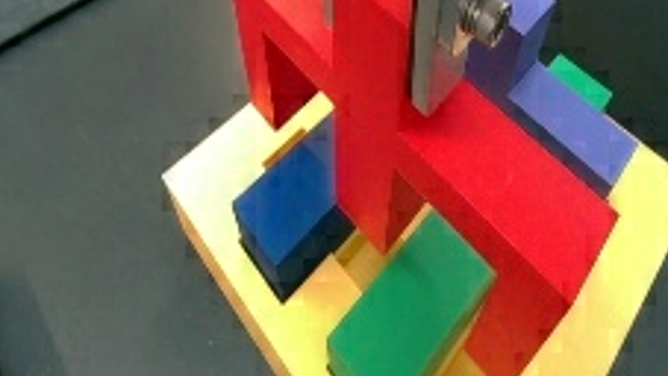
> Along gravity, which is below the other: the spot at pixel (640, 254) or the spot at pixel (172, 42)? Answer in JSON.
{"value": "spot at pixel (172, 42)"}
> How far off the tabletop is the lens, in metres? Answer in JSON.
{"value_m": 0.277}
